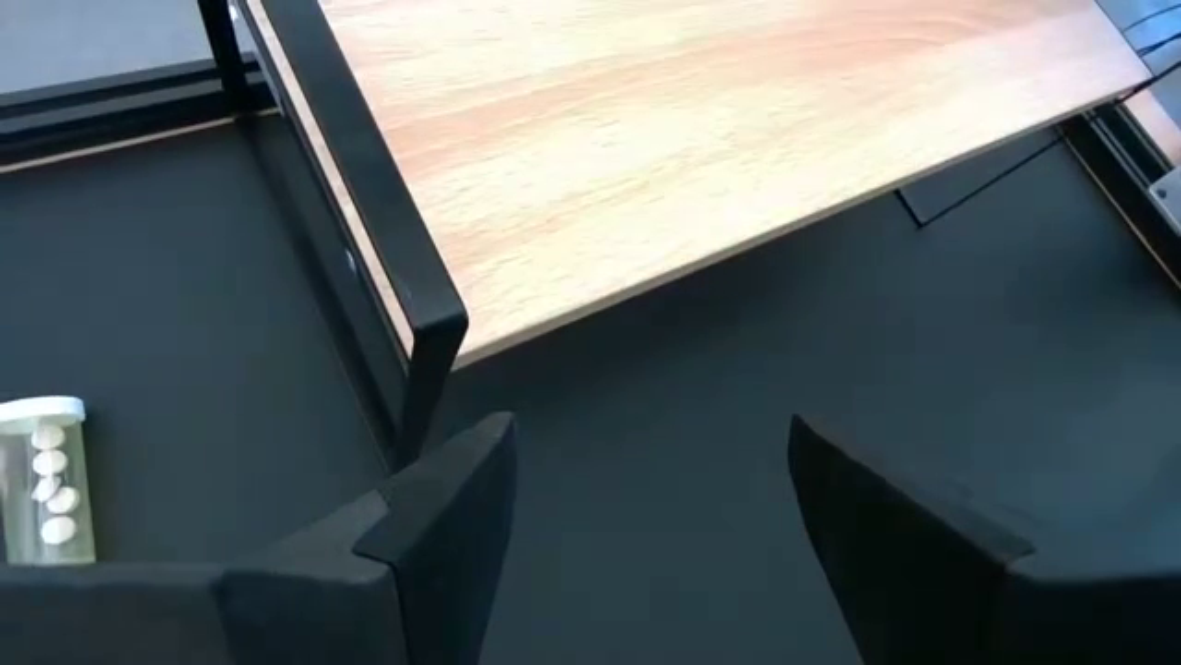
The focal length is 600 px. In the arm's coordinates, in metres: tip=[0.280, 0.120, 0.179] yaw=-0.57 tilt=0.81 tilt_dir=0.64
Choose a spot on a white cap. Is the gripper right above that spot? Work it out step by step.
White cap: at (30, 412)
Spot straight below the gripper: (476, 529)
Error right in the picture ≈ -0.167 m
Error up in the picture ≈ 0.033 m
Picture right, in the arm's axes = (cos(yaw), sin(yaw)) = (cos(-0.57), sin(-0.57)) = (0.842, -0.540)
Picture up, in the arm's axes = (-sin(yaw), cos(yaw)) = (0.540, 0.842)
Move = error right · picture right + error up · picture up = -0.167 · (0.842, -0.540) + 0.033 · (0.540, 0.842) = (-0.123, 0.118) m
New position = tip + move = (0.280, 0.120) + (-0.123, 0.118) = (0.157, 0.238) m
Distance to move = √((-0.123)² + 0.118²) = 0.170 m
Lined up (within 0.02 m)? 0.170 ≥ 0.02, so no
